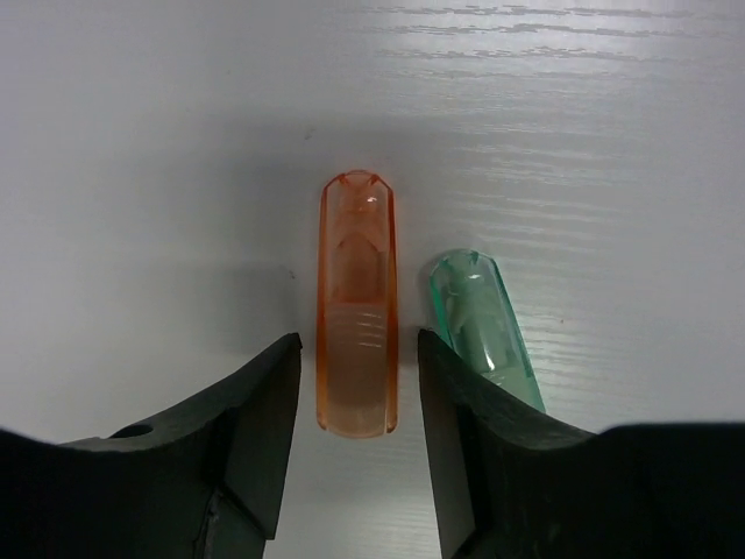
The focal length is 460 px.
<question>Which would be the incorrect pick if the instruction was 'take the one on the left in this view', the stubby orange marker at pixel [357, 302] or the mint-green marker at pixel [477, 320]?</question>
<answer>The mint-green marker.</answer>
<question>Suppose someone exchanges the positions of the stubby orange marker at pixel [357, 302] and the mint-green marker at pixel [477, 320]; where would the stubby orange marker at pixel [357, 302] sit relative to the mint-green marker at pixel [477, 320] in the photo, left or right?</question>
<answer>Right.</answer>
